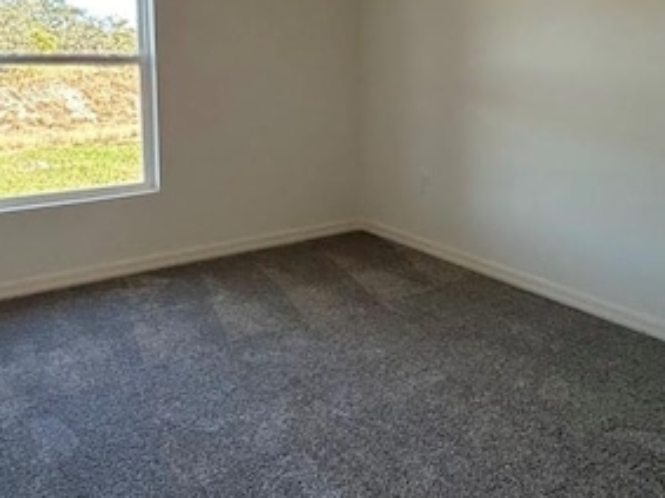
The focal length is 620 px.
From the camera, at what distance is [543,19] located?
118 inches

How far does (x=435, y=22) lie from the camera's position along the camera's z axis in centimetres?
359

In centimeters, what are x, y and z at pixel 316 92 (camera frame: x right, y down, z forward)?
(-11, -108, 409)

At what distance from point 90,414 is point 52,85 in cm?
183

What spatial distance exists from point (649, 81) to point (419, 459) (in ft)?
6.11

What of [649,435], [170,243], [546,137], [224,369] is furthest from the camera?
[170,243]

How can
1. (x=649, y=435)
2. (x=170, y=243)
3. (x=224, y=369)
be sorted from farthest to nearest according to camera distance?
(x=170, y=243) > (x=224, y=369) > (x=649, y=435)

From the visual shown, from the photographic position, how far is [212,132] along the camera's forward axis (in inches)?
148

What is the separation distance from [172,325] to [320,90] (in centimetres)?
193

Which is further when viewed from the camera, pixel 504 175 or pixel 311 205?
pixel 311 205

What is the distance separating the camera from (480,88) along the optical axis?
135 inches

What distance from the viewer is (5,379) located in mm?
2535

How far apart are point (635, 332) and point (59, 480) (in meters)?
2.36

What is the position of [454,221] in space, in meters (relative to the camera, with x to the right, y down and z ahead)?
(0.74, -0.19, 3.79)

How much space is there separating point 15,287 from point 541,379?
2610mm

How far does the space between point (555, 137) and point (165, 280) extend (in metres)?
2.24

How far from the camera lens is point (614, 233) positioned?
116 inches

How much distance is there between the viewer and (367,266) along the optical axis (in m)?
3.78

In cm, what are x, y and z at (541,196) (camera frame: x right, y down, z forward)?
(109, -30, 324)

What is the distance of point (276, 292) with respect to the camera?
3379 mm

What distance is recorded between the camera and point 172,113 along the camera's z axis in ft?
11.7

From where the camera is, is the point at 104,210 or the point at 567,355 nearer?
the point at 567,355

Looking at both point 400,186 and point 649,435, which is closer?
point 649,435
